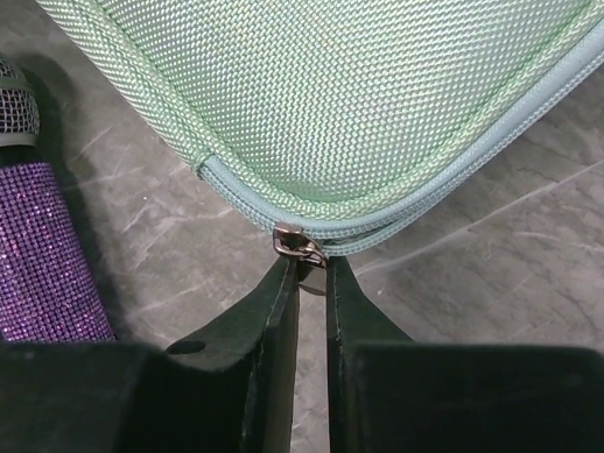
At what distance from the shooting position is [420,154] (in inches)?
4.58

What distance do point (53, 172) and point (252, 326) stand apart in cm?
17.2

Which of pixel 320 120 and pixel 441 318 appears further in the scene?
pixel 441 318

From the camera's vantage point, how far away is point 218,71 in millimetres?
126

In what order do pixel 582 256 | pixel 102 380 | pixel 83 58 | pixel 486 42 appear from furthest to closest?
pixel 83 58, pixel 582 256, pixel 486 42, pixel 102 380

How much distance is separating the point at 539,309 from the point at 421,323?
5.3cm

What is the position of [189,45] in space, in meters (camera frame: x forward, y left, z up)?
(0.126, 0.031, 0.050)

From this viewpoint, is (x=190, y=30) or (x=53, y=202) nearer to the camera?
(x=190, y=30)

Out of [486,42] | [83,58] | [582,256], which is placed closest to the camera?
[486,42]

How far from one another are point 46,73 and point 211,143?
15.1cm

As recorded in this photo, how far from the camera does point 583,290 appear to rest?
0.645ft

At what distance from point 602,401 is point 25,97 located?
235 millimetres

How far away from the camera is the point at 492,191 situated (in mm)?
198

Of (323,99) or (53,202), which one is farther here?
(53,202)

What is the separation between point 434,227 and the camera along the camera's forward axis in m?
0.204

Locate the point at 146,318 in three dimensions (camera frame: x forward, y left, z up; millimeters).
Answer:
(234, 77, -46)

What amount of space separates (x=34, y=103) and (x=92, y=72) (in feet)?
0.096

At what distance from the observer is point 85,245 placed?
234mm

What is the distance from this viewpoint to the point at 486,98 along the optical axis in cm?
11.1

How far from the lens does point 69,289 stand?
0.205m

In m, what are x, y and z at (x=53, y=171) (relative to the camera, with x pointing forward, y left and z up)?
(0.217, 0.115, 0.026)

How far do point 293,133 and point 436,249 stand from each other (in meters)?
0.110

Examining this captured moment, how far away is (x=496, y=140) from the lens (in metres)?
0.111
